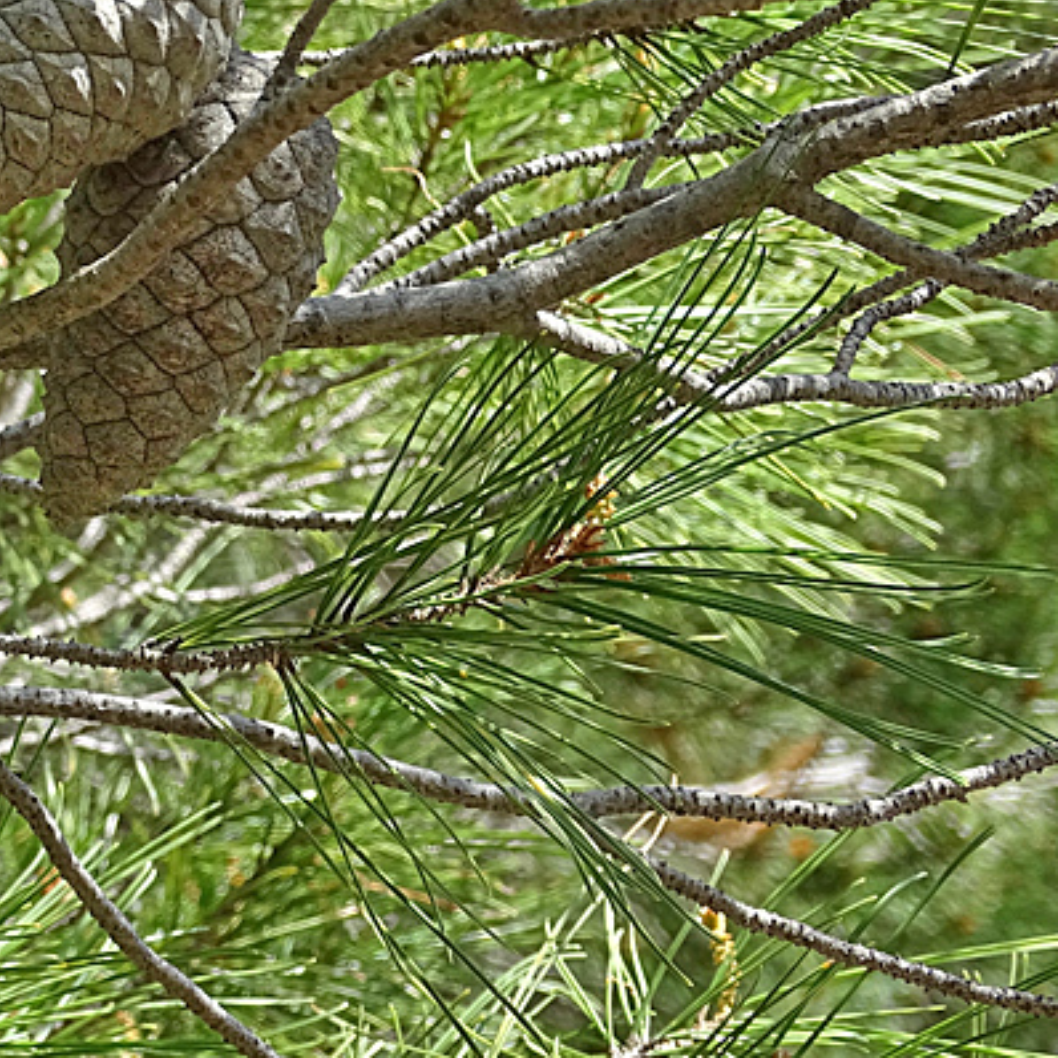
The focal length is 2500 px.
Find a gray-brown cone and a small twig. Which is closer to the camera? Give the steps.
Gray-brown cone: pixel (179, 304), depth ≈ 44.5 cm
Small twig: pixel (200, 506), depth ≈ 51.1 cm
Compare the depths: 44.5 < 51.1
Answer: gray-brown cone
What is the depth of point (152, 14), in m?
0.426
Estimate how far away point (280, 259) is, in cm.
44.7
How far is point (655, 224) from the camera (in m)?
0.423
